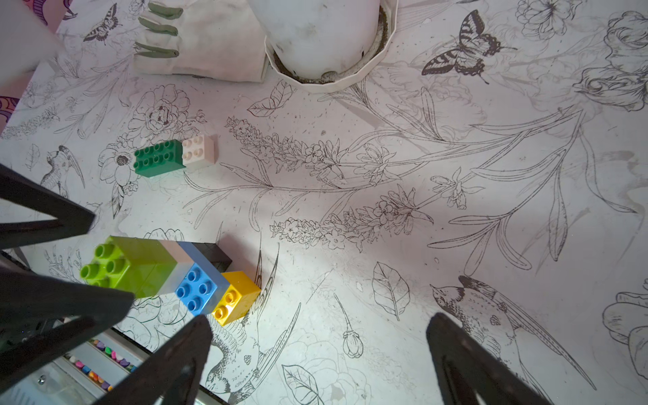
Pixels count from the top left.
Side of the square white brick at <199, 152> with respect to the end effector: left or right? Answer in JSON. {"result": "left"}
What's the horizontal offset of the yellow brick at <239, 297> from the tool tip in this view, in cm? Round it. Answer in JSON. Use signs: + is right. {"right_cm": -7}
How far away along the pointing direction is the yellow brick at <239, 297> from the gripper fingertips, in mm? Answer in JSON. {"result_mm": 88}
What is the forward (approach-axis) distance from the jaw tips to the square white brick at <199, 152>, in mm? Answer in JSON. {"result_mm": 210}
